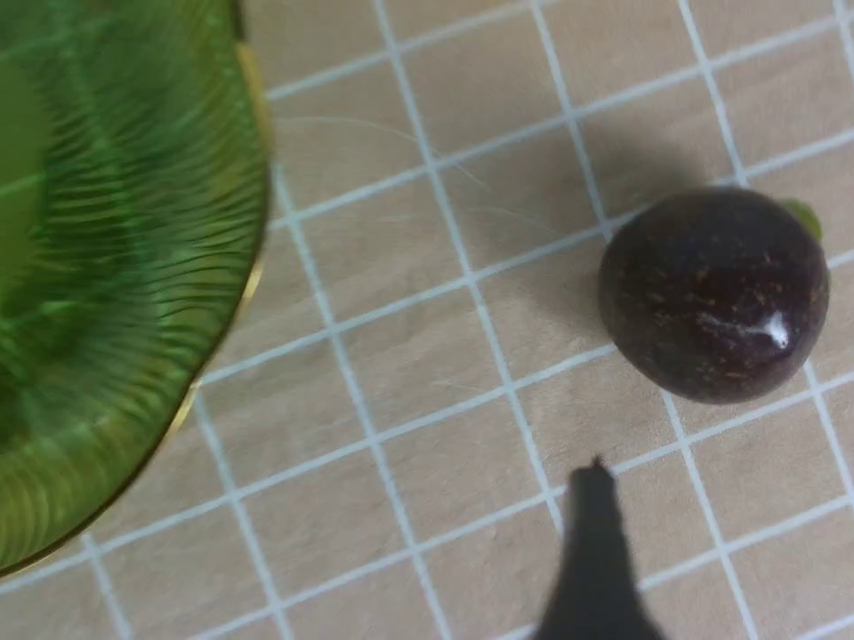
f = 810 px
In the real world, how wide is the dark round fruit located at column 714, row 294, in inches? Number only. 2.6
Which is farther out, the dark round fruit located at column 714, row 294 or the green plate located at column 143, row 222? green plate
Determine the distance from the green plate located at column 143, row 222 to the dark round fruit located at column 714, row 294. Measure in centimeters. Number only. 18.3
